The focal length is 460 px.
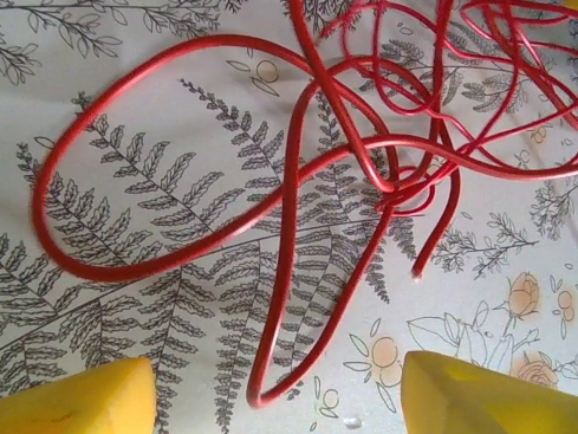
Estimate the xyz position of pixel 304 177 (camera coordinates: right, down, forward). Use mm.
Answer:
(5, -12, 145)

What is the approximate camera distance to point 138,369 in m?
0.084

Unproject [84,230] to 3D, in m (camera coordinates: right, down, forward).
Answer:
(-0.053, 0.003, 0.116)

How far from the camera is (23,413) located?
7.0cm

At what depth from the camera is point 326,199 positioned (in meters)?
0.150

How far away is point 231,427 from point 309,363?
0.097 feet

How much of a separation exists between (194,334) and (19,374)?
4.4cm

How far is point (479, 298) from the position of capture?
0.585 feet

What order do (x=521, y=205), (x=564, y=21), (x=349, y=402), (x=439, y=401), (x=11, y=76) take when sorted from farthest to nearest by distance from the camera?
(x=564, y=21) > (x=521, y=205) > (x=349, y=402) > (x=11, y=76) > (x=439, y=401)

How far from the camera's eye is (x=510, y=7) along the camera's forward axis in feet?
0.639

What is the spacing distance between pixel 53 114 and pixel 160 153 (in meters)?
0.029

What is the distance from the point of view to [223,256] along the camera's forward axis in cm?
13.3

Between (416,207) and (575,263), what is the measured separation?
0.092 m

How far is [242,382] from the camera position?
133 mm

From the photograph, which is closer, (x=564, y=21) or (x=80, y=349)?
(x=80, y=349)

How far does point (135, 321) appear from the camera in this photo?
0.121 meters

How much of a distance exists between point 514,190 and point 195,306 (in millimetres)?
139

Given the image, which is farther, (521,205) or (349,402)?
(521,205)

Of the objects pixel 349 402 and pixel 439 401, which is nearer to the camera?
pixel 439 401

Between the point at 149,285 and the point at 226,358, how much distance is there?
0.101 feet

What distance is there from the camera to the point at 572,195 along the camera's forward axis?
209 mm

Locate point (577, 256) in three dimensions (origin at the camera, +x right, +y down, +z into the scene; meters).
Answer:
(0.127, 0.017, 0.208)

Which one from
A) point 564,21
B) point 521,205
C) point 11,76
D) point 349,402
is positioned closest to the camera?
point 11,76
